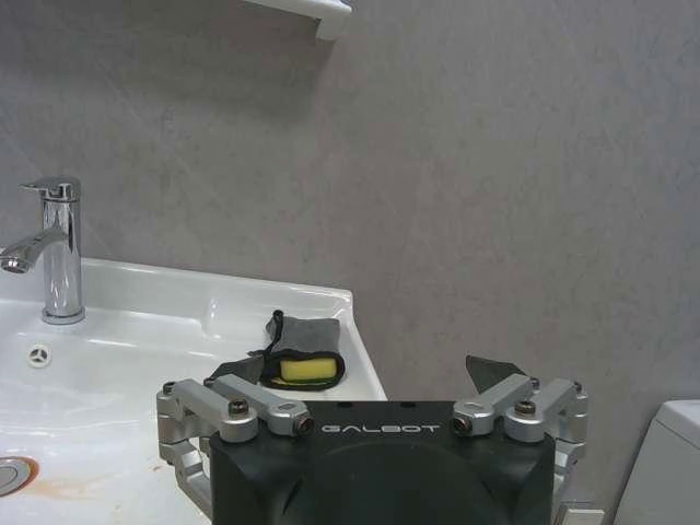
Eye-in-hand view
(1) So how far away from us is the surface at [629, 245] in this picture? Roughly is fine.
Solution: 0.77 meters.
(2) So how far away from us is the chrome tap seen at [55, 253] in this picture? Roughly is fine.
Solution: 0.54 meters.
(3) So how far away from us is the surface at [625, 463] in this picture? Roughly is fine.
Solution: 0.90 meters.
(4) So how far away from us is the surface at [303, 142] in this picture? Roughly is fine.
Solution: 0.64 meters.
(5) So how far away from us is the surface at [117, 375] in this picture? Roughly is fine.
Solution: 0.55 meters.
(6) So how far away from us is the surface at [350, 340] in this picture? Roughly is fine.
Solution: 0.59 meters.
